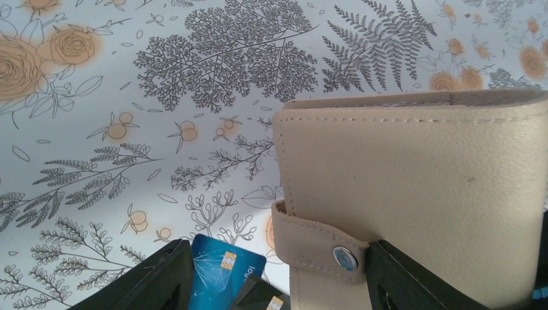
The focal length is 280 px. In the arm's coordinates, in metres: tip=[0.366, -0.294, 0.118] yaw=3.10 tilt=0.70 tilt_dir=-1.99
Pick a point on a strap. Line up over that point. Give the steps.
Strap: at (316, 248)
Going straight down, the gripper lands at: (280, 255)
Offset right in the picture: about 0.009 m
Offset up in the picture: about 0.003 m
Picture right, in the arm's axes = (cos(yaw), sin(yaw)) = (cos(3.10), sin(3.10)) = (-0.999, 0.042)
Picture up, in the arm's axes = (-sin(yaw), cos(yaw)) = (-0.042, -0.999)
Move = offset right * picture right + offset up * picture up = 0.009 * (-0.999, 0.042) + 0.003 * (-0.042, -0.999) = (-0.009, -0.003) m
Goal = tip + move = (0.366, -0.294) + (-0.009, -0.003) = (0.357, -0.297) m
Distance to move = sqrt((-0.009)^2 + (-0.003)^2) = 0.009 m
Lined up to begin with (within 0.02 m)? 0.009 < 0.02, so yes
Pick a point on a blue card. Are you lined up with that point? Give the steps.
Blue card: at (225, 264)
Going straight down, the gripper lands at: (280, 255)
Offset right in the picture: about -0.007 m
Offset up in the picture: about -0.019 m
Picture right, in the arm's axes = (cos(yaw), sin(yaw)) = (cos(3.10), sin(3.10)) = (-0.999, 0.042)
Picture up, in the arm's axes = (-sin(yaw), cos(yaw)) = (-0.042, -0.999)
Move = offset right * picture right + offset up * picture up = -0.007 * (-0.999, 0.042) + (-0.019) * (-0.042, -0.999) = (0.008, 0.019) m
Goal = tip + move = (0.366, -0.294) + (0.008, 0.019) = (0.374, -0.275) m
Distance to move = sqrt(0.008^2 + 0.019^2) = 0.021 m
Lined up (within 0.02 m)? 0.021 >= 0.02, so no
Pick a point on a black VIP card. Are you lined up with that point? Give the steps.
Black VIP card: at (259, 296)
Going straight down, the gripper lands at: (280, 255)
Offset right in the picture: about 0.017 m (measured parallel to the ground, though from here the point appears left of the landing spot)
Offset up in the picture: about -0.042 m
Picture right, in the arm's axes = (cos(yaw), sin(yaw)) = (cos(3.10), sin(3.10)) = (-0.999, 0.042)
Picture up, in the arm's axes = (-sin(yaw), cos(yaw)) = (-0.042, -0.999)
Move = offset right * picture right + offset up * picture up = 0.017 * (-0.999, 0.042) + (-0.042) * (-0.042, -0.999) = (-0.015, 0.043) m
Goal = tip + move = (0.366, -0.294) + (-0.015, 0.043) = (0.351, -0.251) m
Distance to move = sqrt((-0.015)^2 + 0.043^2) = 0.046 m
Lined up (within 0.02 m)? 0.046 >= 0.02, so no
